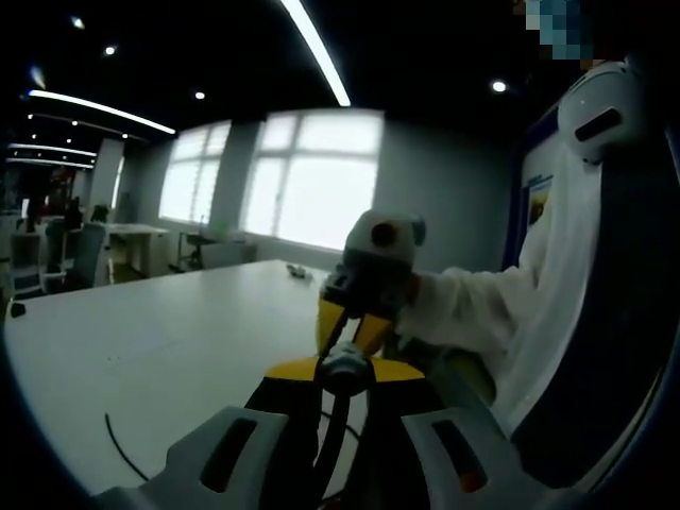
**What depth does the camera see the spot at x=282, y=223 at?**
Around 105.5 in

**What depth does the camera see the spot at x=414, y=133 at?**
Around 87.3 in

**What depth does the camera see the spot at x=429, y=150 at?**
Around 86.6 in

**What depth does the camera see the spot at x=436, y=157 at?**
Around 86.4 in

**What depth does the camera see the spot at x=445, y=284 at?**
Around 12.0 in

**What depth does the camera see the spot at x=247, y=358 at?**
Around 21.7 in

